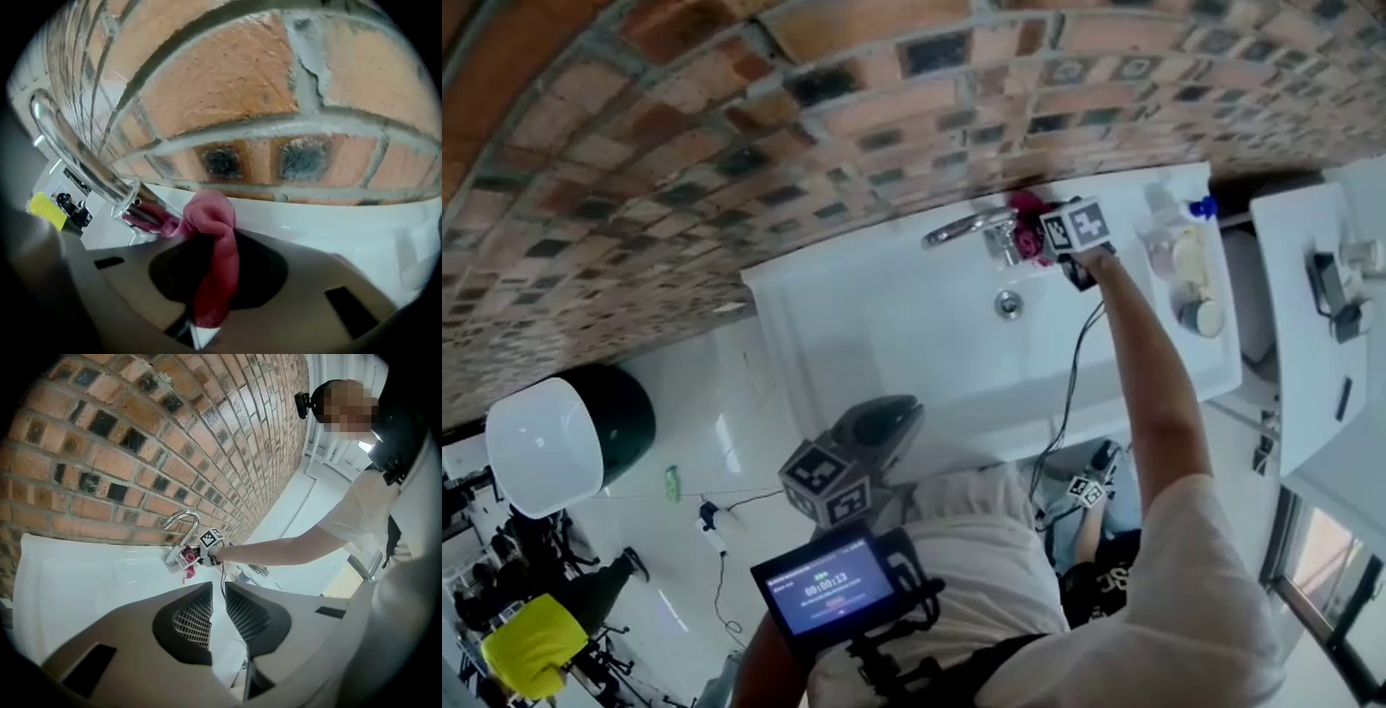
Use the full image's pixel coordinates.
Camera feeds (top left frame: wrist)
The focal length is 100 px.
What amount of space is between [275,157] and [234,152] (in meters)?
0.029

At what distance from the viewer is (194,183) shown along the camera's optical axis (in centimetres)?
12.5

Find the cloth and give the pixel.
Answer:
[225,258]

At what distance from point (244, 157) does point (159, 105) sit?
7.5 cm

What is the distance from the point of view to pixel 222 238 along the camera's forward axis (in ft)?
0.283

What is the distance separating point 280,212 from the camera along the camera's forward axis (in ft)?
0.314

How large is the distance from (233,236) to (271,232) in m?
0.041

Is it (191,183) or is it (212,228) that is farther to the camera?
(191,183)

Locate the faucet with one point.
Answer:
(76, 160)

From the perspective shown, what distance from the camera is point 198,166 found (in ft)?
0.325

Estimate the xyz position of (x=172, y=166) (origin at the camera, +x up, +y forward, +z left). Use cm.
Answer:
(1.0, 11.5, 5.6)

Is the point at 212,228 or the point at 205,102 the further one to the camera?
the point at 212,228

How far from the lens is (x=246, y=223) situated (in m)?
0.110

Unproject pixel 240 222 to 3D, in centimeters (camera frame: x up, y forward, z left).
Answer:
(-5.4, 11.2, -2.2)

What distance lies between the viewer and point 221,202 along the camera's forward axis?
10.1 cm

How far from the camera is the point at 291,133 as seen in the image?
50 millimetres

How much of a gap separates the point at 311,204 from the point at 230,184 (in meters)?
0.086

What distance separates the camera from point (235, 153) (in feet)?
0.246
